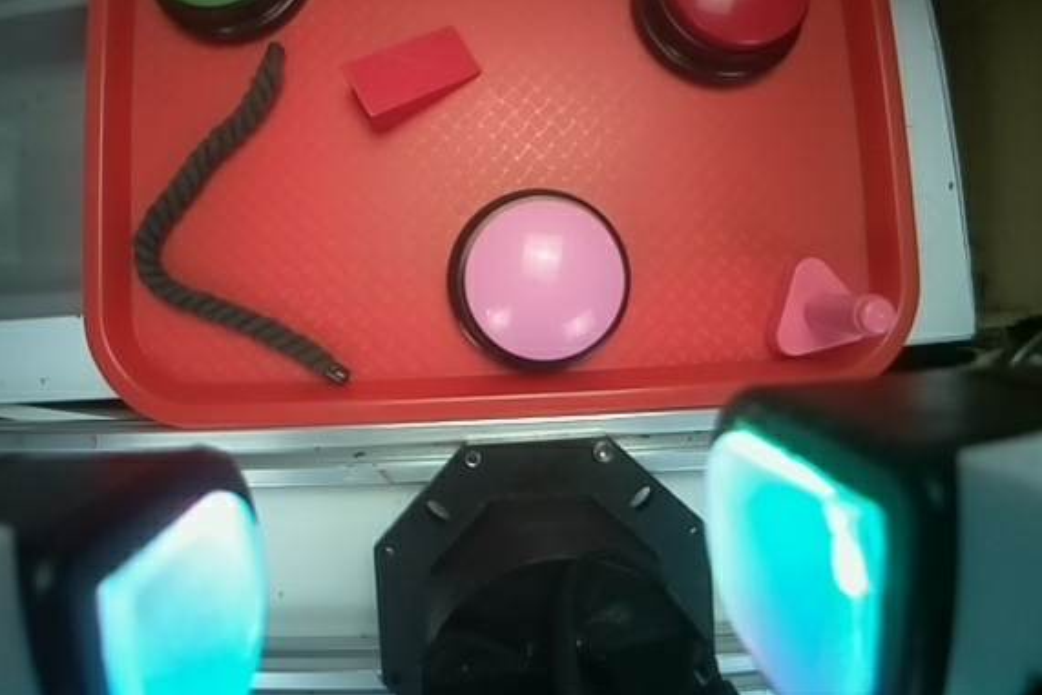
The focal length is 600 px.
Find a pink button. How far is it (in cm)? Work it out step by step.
Location: (541, 263)
Edge pixels: (540, 192), (540, 367)
Apparent size = 367 - 192 = 175 px
True size ≈ 7.9 cm
Depth = focal length · true size / apparent size = 600 · 7.9 / 175 = 27.1 cm
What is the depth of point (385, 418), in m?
0.284
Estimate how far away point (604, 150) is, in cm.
30.3
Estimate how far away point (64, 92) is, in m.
0.303
